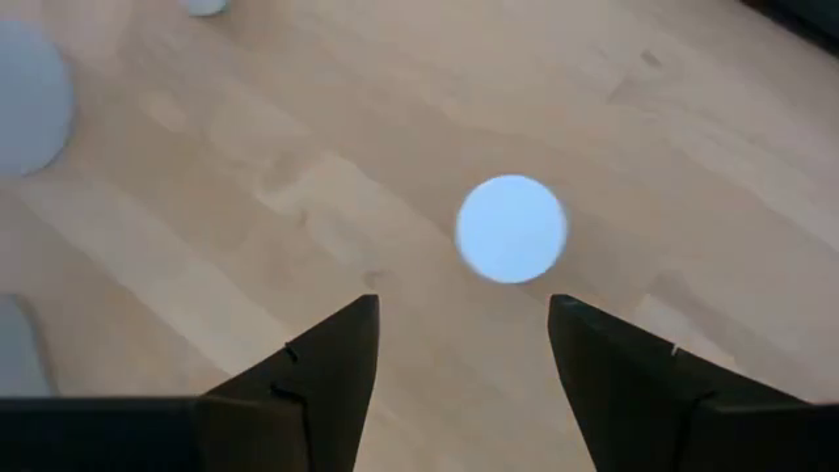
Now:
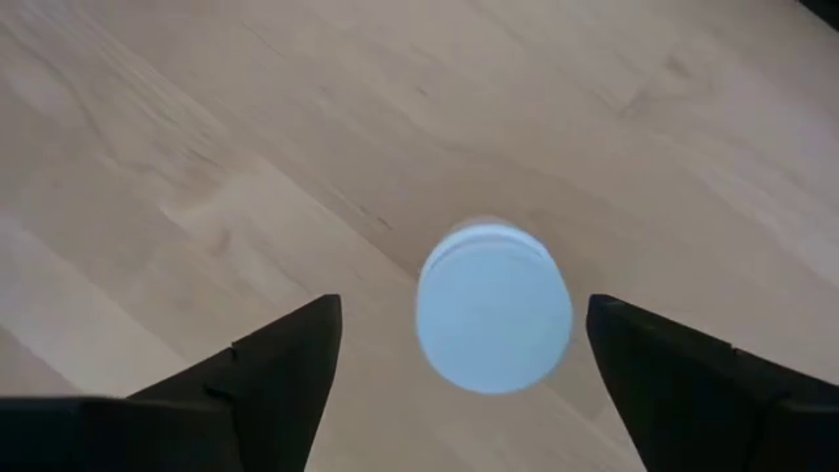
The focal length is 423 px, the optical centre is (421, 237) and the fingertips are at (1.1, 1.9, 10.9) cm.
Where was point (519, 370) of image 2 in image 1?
[530, 263]
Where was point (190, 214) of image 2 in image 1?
[278, 198]
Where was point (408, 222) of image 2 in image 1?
[445, 192]
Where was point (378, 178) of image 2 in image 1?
[420, 160]
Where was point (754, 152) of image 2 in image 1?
[719, 122]
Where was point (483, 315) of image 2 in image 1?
[504, 225]
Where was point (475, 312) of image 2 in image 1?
[498, 224]
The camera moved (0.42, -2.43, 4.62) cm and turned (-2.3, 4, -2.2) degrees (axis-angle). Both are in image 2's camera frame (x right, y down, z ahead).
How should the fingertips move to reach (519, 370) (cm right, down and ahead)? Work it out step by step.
In image 1: (530, 263)
Lens distortion: small
Without the rotation = (530, 263) rotated by (2.3, -4, 2.2) degrees = (498, 249)
Parallax in y = 249 − 370 = -121 px
Pixels from centre = 249 − 237 = 12 px
Depth = (focal length × move down − pixels from centre × move ahead) / parallax = (423 × (-2.43) − 12 × 4.62) / (-121) = (-1027.89 − 55.44) / (-121) = -1083.33 / (-121) = 9.0 cm
Right of the camera = (x − centre x) × depth / focal length = (519 − 421) × 9.0 / 423 = 2.1 cm
Down from the camera = (y − centre y) × depth / focal length = (370 − 237) × 9.0 / 423 = 2.8 cm
From the fingertips = (right, down, depth) − fingertips = (2.1, 2.8, 9.0) − (1.1, 1.9, 10.9) = (1.0, 0.9, -1.9) cm
If I closed now, would that point be between the fingertips? yes
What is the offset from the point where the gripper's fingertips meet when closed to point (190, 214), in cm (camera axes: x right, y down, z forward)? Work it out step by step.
In image 1: (278, 198)
Lens distortion: small
Without the rotation = (278, 198) rotated by (2.3, -4, 2.2) degrees = (245, 173)
Parallax in x = 245 − 190 = 55 px
Pixels from centre = 245 − 421 = -176 px
Depth = (focal length × move right − pixels from centre × move ahead) / parallax = (423 × 0.42 − (-176) × 4.62) / 55 = (177.66 − (-813.12)) / 55 = 990.78 / 55 = 18.0 cm
Right of the camera = (x − centre x) × depth / focal length = (190 − 421) × 18.0 / 423 = -9.8 cm
Down from the camera = (y − centre y) × depth / focal length = (214 − 237) × 18.0 / 423 = -1.0 cm
From the fingertips = (right, down, depth) − fingertips = (-9.8, -1.0, 18.0) − (1.1, 1.9, 10.9) = (-10.9, -2.9, 7.1) cm
If I closed now, would that point be between the fingertips? no
